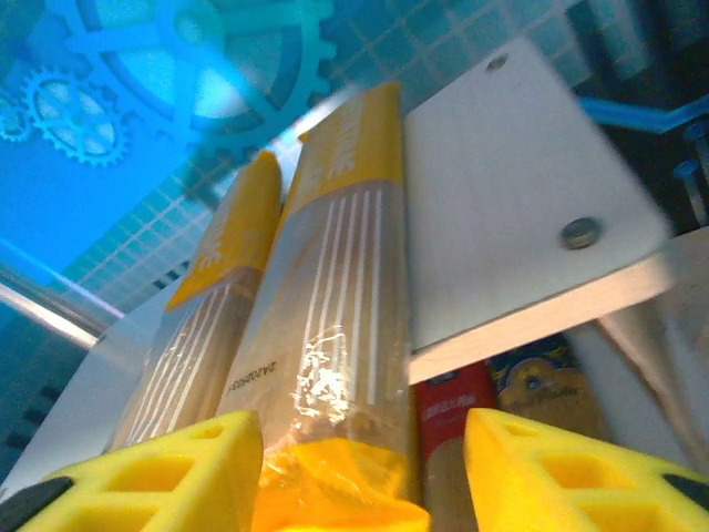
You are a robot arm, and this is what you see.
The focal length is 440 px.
the camera and pixel <280, 191> more than 20 centimeters apart?
1) Yes
2) No
1
Pixel <62, 466> is how far from pixel <280, 191>?
1) 16 centimeters
2) 25 centimeters
2
Is pixel <293, 463> located more distant from the camera compared to pixel <492, 244>?
1) No
2) Yes
1
Measure how much further back pixel <154, 44> is relative to pixel <440, 235>.
1) 9 centimeters
2) 18 centimeters
3) 26 centimeters
4) 12 centimeters
3
From this vantage point, how far off is pixel <343, 293>?
1) 15 centimeters
2) 25 centimeters
1
please estimate depth for pixel <62, 466>
1) 6 centimeters
2) 14 centimeters
3) 31 centimeters
4) 3 centimeters
3
